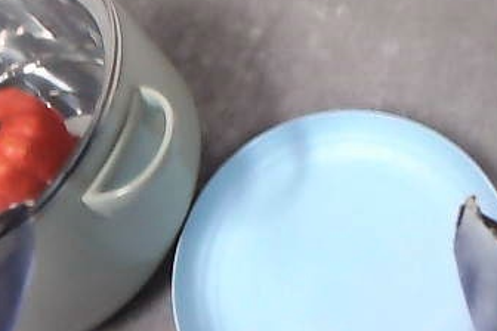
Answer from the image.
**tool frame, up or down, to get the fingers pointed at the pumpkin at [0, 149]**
Down.

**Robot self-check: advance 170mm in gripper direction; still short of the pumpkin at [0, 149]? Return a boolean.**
True

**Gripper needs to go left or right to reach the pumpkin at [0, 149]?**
Left.

